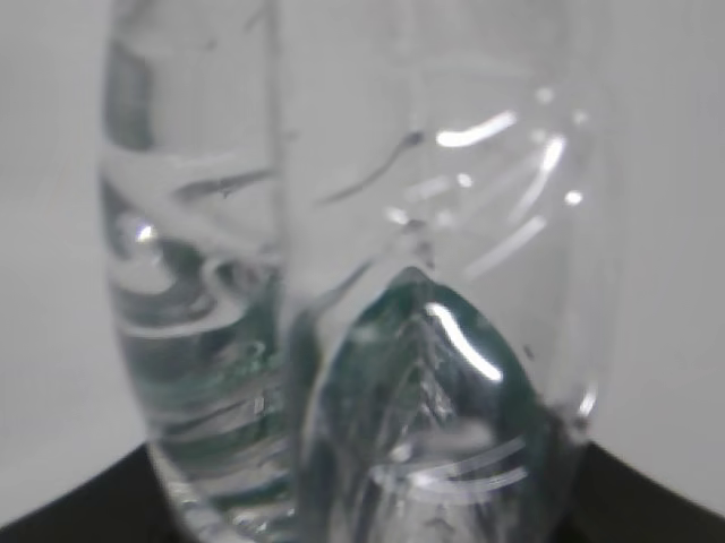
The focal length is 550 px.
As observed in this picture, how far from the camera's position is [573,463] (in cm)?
7.7

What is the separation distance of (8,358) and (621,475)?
257 mm

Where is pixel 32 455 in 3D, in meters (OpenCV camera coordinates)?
(-0.154, 0.095, 0.260)

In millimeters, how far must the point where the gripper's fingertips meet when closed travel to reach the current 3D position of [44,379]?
212

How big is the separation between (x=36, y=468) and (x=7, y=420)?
0.107ft

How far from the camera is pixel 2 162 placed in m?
0.24

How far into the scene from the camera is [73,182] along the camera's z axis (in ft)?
0.93

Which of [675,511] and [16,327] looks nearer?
[675,511]

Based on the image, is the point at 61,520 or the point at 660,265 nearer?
the point at 61,520

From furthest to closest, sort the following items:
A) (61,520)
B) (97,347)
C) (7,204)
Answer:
(97,347), (7,204), (61,520)

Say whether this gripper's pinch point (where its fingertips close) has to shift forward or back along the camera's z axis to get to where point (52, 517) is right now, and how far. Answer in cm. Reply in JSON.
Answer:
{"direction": "back", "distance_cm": 5.8}

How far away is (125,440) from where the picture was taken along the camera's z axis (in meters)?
0.33

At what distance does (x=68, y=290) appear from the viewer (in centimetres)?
28.0

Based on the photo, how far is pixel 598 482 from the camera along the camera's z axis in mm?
70

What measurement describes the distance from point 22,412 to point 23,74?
153 mm

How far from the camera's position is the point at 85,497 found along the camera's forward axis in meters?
0.07

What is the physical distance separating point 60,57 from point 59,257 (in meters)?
0.10

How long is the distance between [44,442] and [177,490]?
243mm

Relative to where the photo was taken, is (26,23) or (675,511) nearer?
(675,511)

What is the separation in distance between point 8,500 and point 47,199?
0.14 m

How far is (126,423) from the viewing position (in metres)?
0.33

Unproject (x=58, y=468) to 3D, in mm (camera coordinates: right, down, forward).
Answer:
(-151, 107, 275)

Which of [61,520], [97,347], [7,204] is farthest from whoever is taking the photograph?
[97,347]

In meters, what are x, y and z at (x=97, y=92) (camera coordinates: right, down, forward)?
(-0.142, -0.085, 0.298)

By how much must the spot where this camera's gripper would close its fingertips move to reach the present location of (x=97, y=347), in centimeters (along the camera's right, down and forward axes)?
(-14.2, 2.7, 18.0)

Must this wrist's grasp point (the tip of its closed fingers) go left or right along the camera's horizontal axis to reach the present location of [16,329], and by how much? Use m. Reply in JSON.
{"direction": "left", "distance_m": 0.154}

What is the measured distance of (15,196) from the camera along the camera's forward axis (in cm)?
24.9
